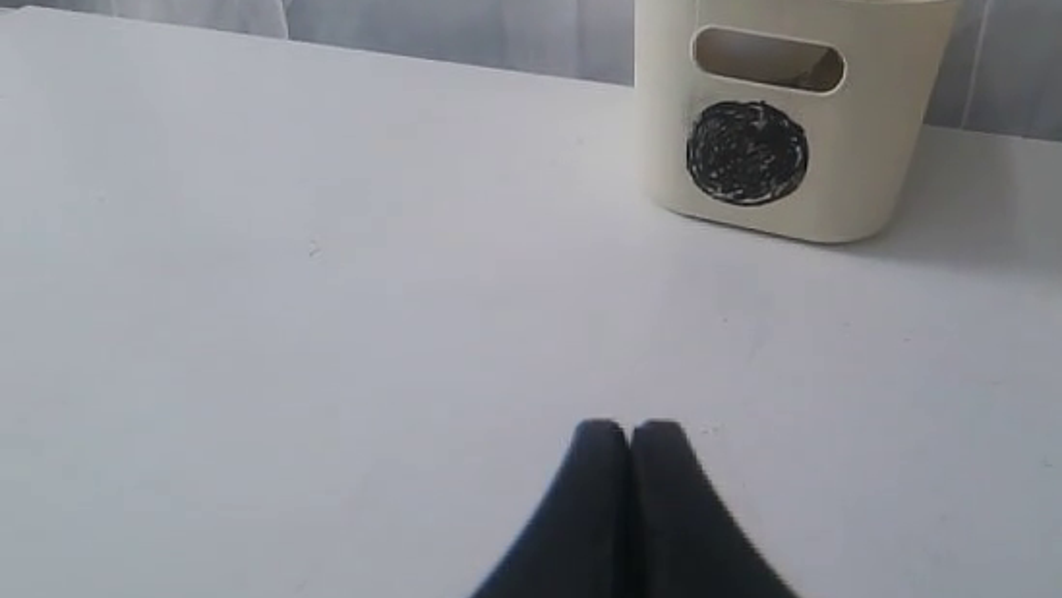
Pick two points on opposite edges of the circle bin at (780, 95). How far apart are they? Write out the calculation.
Real span ~ 15.4 cm
Opposite edges: (635, 37), (931, 86)
Apparent span = sqrt((931 - 635)**2 + (86 - 37)**2) = 300 px
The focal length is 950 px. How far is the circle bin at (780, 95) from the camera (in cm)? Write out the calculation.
Distance = focal length * real span / apparent span = 950 * 15.4 / 300 = 48.8 cm
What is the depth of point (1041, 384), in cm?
43.8
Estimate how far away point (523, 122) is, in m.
0.667
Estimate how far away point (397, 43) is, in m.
0.830
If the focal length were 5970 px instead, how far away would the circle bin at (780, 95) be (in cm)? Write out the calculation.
Distance = focal length * real span / apparent span = 5970 * 15.4 / 300 = 306.5 cm
